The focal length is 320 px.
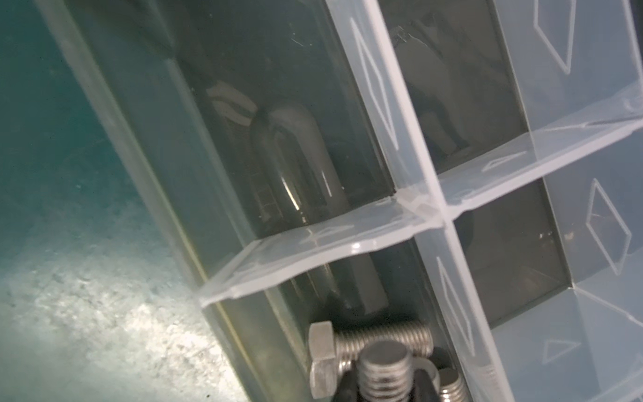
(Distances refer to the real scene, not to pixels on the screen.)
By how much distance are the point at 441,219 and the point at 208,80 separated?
99mm

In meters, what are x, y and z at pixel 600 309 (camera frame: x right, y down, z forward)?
(0.116, 0.042, 0.110)

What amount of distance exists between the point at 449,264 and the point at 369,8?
6.6 centimetres

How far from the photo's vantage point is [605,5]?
0.250ft

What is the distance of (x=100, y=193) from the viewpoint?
135 mm

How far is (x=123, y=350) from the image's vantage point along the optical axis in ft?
0.460

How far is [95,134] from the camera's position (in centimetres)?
13.3

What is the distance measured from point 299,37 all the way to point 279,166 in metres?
0.046

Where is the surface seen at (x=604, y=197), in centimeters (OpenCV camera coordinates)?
(10.1, -0.1, 9.5)

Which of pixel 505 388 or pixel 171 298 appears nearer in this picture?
pixel 505 388

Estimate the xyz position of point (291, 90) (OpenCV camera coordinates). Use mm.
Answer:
(-10, -40, 127)

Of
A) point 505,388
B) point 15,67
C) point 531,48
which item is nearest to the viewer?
point 505,388

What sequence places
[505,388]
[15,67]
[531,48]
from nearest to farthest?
[505,388], [531,48], [15,67]

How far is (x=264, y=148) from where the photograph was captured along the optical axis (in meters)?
0.129

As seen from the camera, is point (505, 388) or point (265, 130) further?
point (265, 130)

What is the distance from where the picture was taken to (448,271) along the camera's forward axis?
9.0 cm

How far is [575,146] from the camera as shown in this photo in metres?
0.075

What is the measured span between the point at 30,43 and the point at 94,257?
0.071m

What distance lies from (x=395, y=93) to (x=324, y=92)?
0.185 feet

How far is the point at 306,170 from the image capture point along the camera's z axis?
0.129 meters

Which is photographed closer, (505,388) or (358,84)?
(505,388)

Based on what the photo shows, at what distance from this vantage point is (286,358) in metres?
0.140

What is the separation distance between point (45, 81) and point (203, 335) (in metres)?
0.102
